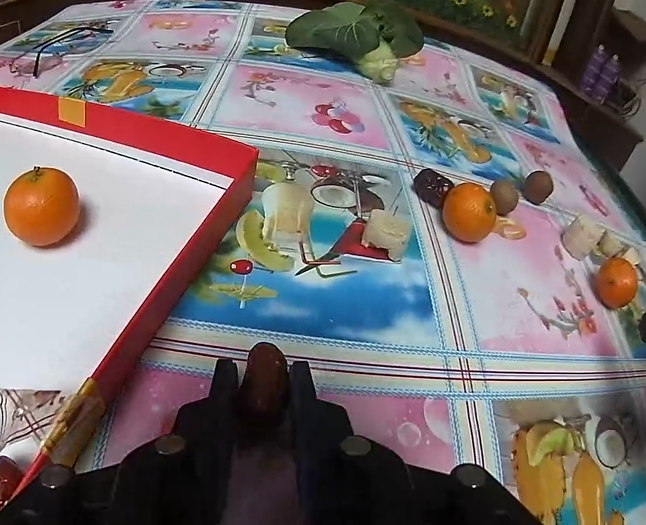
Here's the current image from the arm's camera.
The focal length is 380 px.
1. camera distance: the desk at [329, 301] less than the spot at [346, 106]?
yep
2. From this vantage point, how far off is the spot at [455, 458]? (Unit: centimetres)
12 cm
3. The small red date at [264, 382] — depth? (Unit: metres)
0.11 m
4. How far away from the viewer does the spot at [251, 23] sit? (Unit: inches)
15 in
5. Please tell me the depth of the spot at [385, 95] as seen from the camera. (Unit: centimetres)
33 cm
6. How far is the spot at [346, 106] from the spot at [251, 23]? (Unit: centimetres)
21 cm
